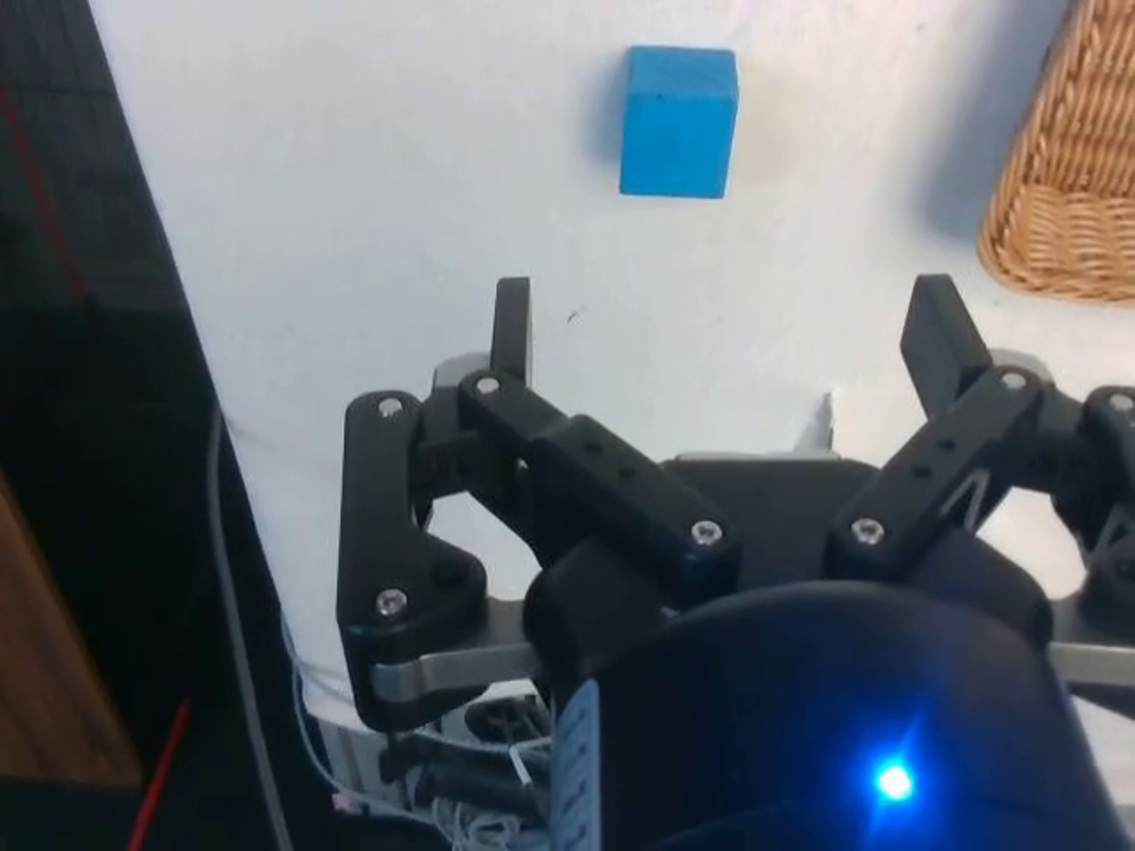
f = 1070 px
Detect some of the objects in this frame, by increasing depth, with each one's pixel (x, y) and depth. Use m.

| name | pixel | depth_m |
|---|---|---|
| blue cube | [681, 103] | 0.469 |
| wicker basket | [1059, 220] | 0.519 |

